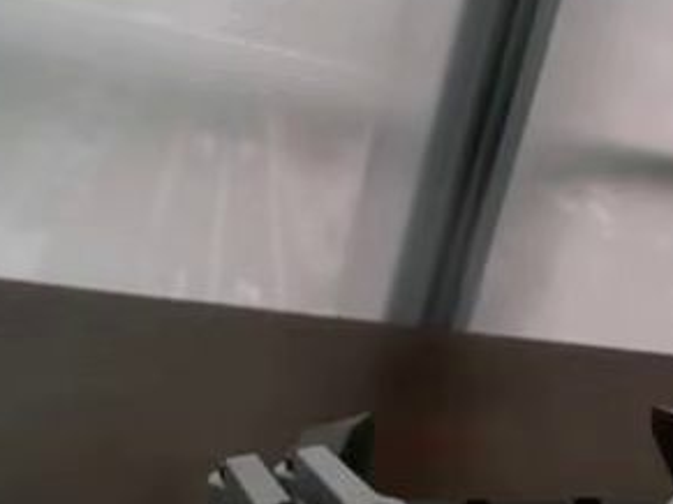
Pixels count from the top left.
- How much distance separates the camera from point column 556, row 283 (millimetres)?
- I'd say 874 mm.
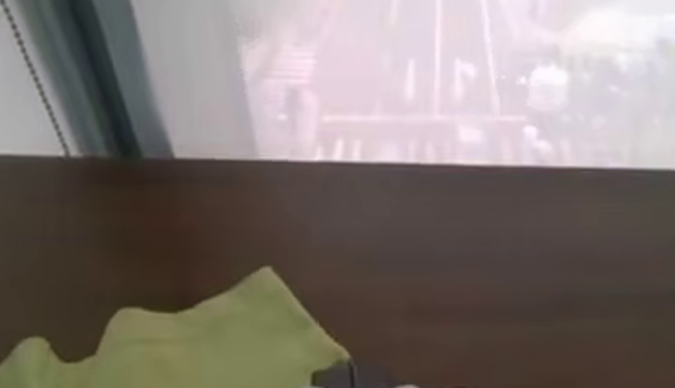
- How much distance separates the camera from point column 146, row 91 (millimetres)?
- I'd say 595 mm.
